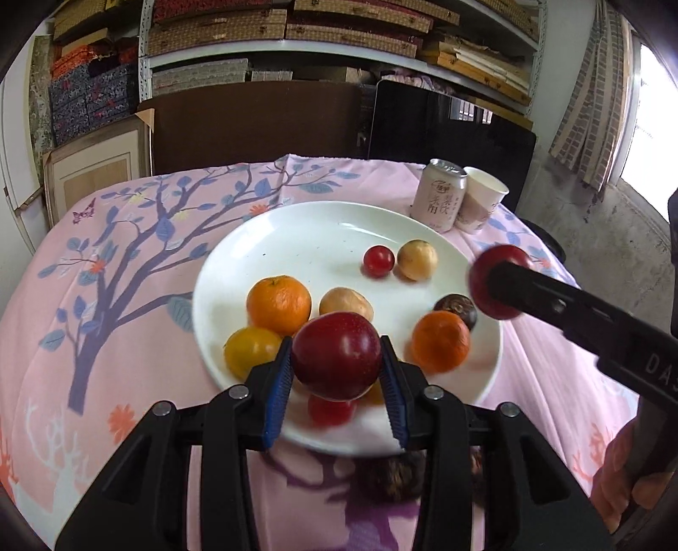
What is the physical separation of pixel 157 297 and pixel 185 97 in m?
0.93

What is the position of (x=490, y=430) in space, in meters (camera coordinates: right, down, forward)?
(0.048, 0.047, 0.060)

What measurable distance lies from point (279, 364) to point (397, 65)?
120.4 cm

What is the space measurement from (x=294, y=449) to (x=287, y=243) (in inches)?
7.65

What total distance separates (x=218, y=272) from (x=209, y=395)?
99mm

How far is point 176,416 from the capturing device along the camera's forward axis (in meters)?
0.06

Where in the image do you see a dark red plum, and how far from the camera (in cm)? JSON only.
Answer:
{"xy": [337, 355], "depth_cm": 9.4}

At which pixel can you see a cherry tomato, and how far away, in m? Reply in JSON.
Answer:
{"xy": [379, 262], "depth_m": 0.240}

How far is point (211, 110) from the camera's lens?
739 millimetres

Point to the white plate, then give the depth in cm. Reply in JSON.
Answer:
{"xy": [322, 229], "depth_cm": 28.5}

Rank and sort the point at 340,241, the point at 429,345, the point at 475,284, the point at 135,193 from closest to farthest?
1. the point at 475,284
2. the point at 429,345
3. the point at 340,241
4. the point at 135,193

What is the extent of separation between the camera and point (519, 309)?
93 mm

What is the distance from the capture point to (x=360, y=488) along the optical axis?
12.4 cm

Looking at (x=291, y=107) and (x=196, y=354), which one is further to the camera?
(x=291, y=107)

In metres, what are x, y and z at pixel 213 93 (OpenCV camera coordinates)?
(-0.449, -0.684, 0.702)

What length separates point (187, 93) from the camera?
0.67 meters

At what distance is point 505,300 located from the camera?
0.10 meters

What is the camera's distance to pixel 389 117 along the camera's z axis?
842 mm

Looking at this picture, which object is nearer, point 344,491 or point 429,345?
point 344,491

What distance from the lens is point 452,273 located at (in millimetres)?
252
